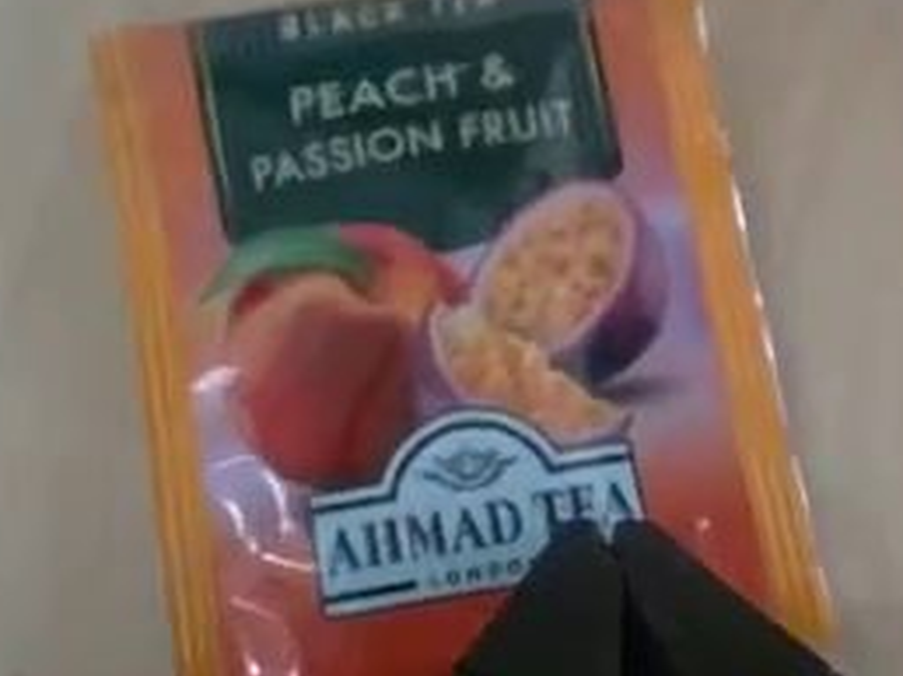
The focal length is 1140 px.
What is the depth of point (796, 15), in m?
0.13
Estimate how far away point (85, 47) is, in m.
0.14
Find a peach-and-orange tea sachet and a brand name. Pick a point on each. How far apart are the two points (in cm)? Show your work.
Peach-and-orange tea sachet: at (435, 309), depth ≈ 11.8 cm
Brand name: at (435, 541), depth ≈ 11.3 cm
Gap in the image plane ≈ 2.3 cm
Depth gap = 11.8 - 11.3 = 0.5 cm
Distance = √(gap in the image plane² + depth gap²) = √(2.3² + 0.5²) = 2.4 cm
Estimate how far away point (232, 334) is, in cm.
12.0
